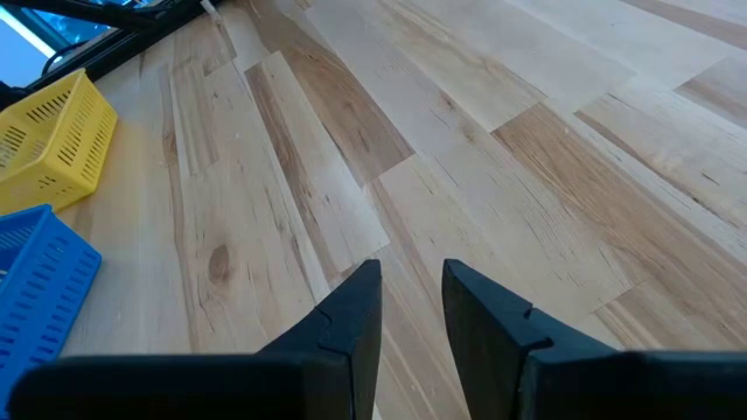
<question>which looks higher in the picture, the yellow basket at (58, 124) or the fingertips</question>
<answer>the yellow basket at (58, 124)</answer>
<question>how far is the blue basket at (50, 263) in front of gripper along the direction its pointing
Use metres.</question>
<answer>~0.138 metres</answer>
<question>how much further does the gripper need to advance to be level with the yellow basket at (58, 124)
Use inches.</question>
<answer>~10.3 inches</answer>
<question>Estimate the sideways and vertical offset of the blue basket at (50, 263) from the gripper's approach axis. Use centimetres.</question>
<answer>left 24.2 centimetres, down 7.2 centimetres</answer>
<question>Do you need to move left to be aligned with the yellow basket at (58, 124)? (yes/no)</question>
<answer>yes</answer>
